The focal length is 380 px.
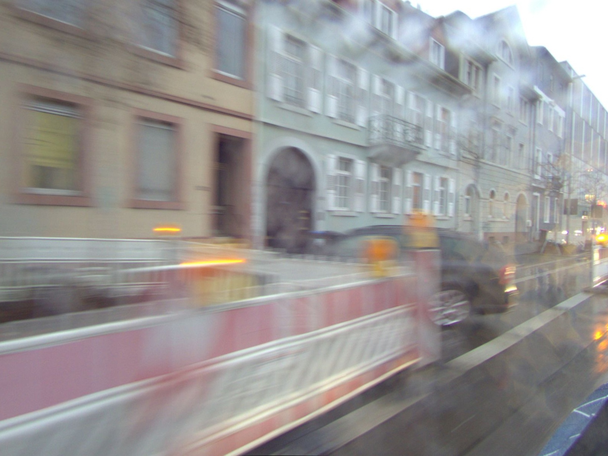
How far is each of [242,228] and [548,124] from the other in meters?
32.4

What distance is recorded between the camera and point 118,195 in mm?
8639

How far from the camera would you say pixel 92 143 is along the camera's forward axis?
8169mm

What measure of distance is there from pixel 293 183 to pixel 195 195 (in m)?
3.83

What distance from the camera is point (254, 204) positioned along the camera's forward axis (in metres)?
11.4

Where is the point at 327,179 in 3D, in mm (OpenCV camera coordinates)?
(840, -1698, 13713)

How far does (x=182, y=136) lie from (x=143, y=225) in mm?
2450

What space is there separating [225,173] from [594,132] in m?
52.5

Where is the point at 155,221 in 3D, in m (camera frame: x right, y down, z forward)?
(-3.72, -0.16, 9.29)

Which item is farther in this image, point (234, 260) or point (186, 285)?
point (234, 260)

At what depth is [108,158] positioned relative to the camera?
843 centimetres

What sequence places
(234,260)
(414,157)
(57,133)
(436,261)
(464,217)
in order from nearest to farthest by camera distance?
(436,261) < (234,260) < (57,133) < (414,157) < (464,217)

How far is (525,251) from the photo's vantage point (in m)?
20.6

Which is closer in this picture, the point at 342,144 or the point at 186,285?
the point at 186,285

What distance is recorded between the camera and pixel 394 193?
16889mm

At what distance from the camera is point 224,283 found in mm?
7898

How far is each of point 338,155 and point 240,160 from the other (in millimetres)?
4269

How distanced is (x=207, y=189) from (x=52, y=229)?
12.6ft

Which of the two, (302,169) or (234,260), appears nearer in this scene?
(234,260)

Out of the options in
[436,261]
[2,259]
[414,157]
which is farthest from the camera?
[414,157]

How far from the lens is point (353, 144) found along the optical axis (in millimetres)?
14766

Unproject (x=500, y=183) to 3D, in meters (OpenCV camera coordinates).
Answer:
(12.99, -2.86, 25.80)

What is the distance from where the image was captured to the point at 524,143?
98.0 ft
